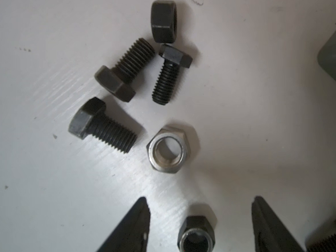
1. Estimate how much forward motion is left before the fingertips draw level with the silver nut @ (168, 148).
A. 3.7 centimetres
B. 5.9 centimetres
A
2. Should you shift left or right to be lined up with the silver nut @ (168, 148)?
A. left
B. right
A
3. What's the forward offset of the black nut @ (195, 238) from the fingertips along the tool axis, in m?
0.010 metres
